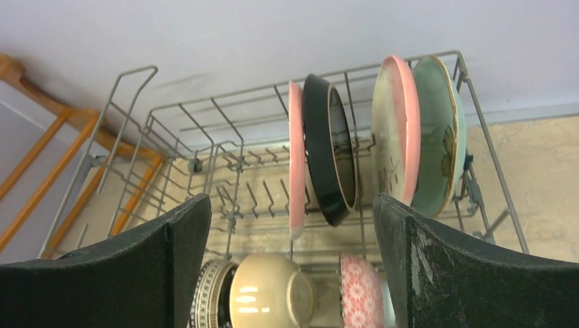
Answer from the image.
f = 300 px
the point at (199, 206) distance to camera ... 5.1 inches.
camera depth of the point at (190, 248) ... 4.7 inches.
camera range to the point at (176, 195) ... 24.3 inches.
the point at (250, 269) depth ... 13.5 inches.
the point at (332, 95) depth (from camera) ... 14.7 inches.
